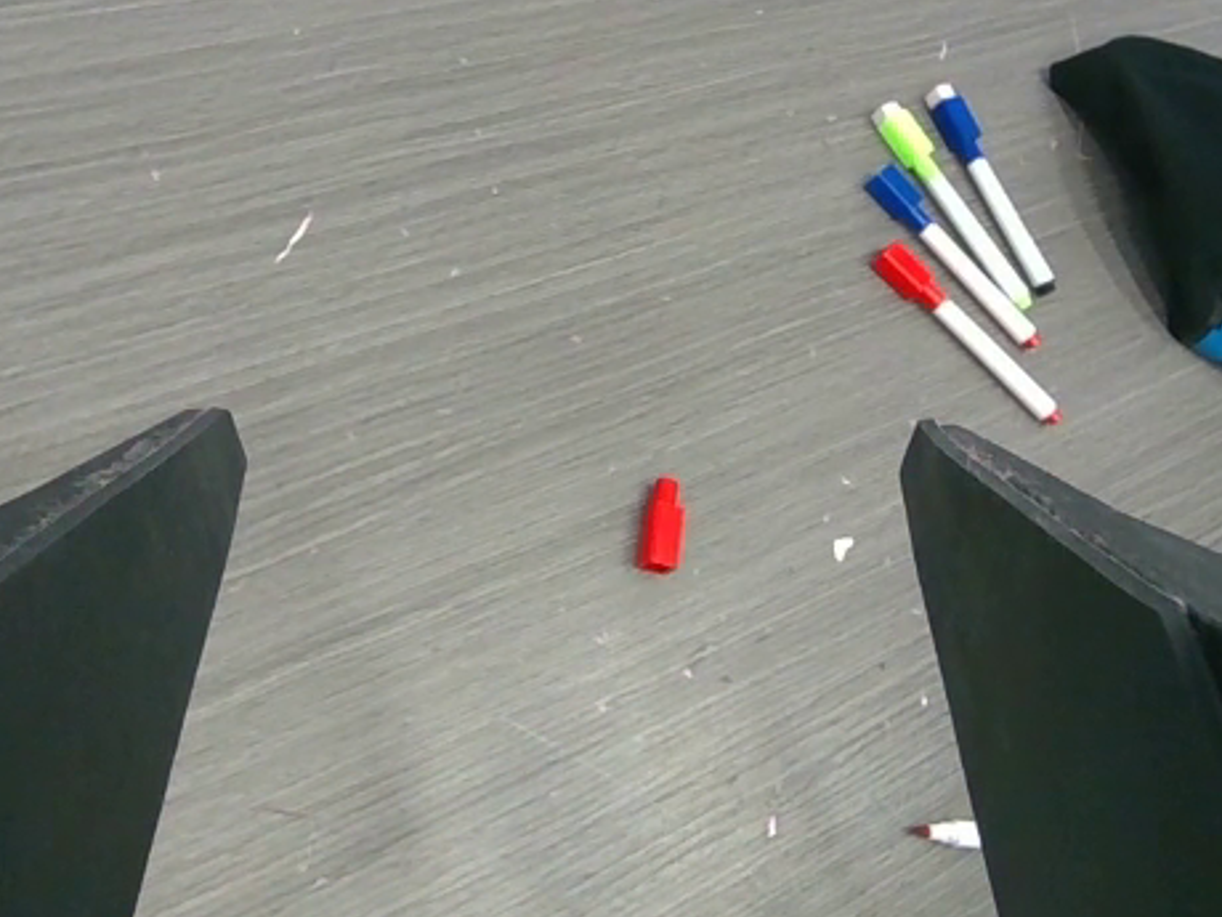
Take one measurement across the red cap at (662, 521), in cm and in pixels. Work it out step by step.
True span ≈ 3.5 cm
Endpoints: (658, 572), (667, 477)
Span in the image = √((667 − 658)² + (572 − 477)²) = 95 px
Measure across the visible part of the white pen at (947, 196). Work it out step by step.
True span ≈ 11.3 cm
Endpoints: (882, 105), (1026, 306)
Span in the image = √((1026 − 882)² + (306 − 105)²) = 247 px
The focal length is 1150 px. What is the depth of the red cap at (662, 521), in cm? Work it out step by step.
Distance from the camera = focal length × true span ÷ span in the image = 1150 × 3.5 ÷ 95 = 42.4 cm
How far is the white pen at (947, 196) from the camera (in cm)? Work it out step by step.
Distance from the camera = focal length × true span ÷ span in the image = 1150 × 11.3 ÷ 247 = 52.6 cm
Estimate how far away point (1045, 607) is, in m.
0.105
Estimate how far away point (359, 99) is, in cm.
46.4
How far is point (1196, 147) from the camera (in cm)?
52.5
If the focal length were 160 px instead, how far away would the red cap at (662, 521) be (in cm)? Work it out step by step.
Distance from the camera = focal length × true span ÷ span in the image = 160 × 3.5 ÷ 95 = 5.9 cm
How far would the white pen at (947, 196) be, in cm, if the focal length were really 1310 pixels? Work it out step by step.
Distance from the camera = focal length × true span ÷ span in the image = 1310 × 11.3 ÷ 247 = 59.9 cm
